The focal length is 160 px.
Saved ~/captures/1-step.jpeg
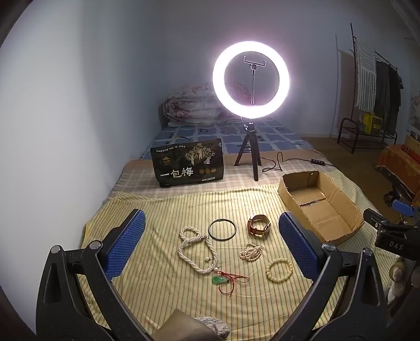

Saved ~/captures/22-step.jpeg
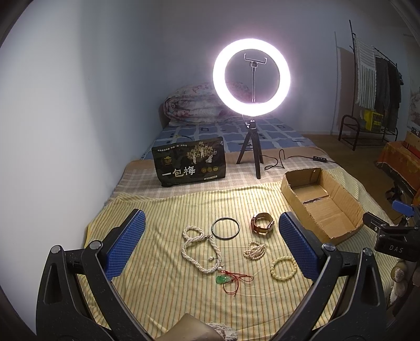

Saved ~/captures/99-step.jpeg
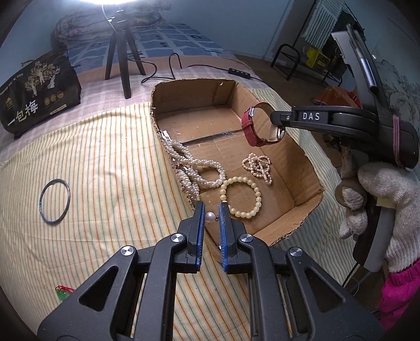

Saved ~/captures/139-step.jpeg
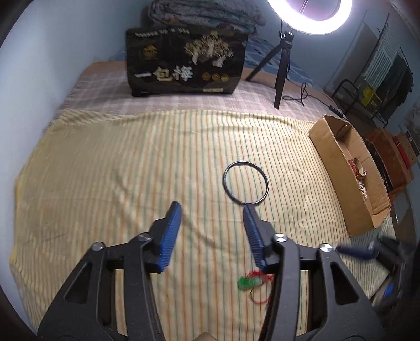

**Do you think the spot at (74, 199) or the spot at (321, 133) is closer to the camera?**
spot at (74, 199)

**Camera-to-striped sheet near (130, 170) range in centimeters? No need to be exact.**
20

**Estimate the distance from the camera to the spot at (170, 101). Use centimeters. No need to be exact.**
30

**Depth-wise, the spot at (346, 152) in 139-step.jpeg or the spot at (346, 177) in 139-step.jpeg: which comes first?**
spot at (346, 177) in 139-step.jpeg

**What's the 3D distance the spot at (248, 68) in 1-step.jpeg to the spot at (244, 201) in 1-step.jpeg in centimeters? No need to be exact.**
156

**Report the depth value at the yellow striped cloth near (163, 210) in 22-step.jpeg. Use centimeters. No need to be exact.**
44

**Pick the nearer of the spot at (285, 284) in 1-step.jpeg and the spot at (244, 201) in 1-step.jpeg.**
spot at (285, 284) in 1-step.jpeg

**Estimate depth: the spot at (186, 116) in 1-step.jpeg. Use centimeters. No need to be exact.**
124

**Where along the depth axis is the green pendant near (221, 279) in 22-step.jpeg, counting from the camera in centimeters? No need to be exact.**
27

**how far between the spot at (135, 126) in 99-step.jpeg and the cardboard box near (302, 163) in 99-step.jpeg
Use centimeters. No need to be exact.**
28

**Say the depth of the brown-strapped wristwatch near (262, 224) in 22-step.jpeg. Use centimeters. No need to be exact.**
38

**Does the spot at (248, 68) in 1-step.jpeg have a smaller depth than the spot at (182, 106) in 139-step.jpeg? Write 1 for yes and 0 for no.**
0

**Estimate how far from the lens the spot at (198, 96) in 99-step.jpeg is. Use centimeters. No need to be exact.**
28

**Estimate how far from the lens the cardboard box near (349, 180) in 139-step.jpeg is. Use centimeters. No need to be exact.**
21

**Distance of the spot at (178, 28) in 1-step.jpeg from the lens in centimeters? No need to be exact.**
116

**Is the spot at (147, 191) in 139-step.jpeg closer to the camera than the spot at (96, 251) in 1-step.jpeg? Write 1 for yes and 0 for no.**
0

